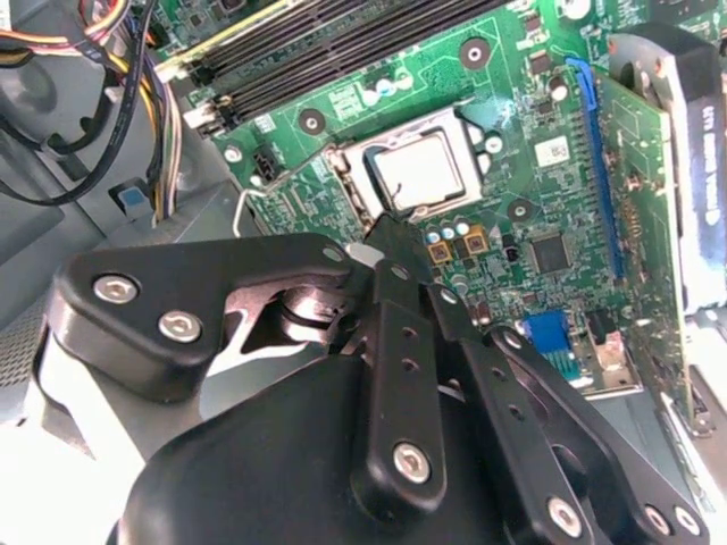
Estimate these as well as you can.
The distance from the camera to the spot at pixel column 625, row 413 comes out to 21.3 cm.
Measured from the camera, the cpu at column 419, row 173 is 20.7 cm away.
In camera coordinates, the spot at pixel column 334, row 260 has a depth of 11.3 cm.
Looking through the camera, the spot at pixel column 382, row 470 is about 6.0 cm away.
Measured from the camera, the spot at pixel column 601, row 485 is 8.7 cm away.
